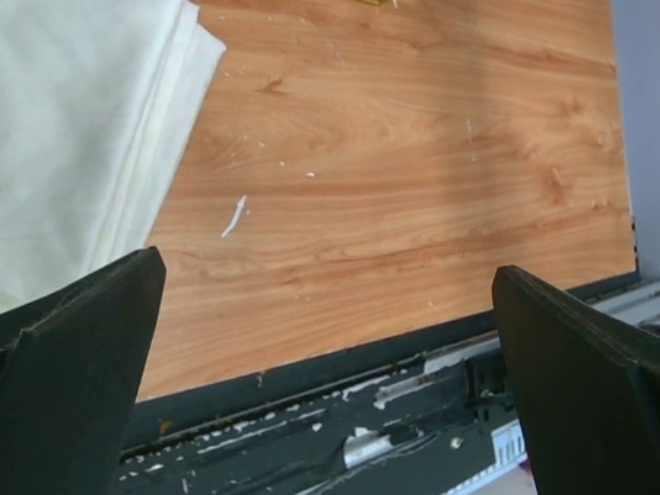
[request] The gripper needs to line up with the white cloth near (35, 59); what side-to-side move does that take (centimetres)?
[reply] 16.7 centimetres to the left.
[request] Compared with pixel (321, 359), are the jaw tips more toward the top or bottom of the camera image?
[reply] Top.
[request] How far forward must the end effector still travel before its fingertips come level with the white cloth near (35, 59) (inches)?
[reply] 7.1 inches.
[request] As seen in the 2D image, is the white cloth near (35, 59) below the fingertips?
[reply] No.
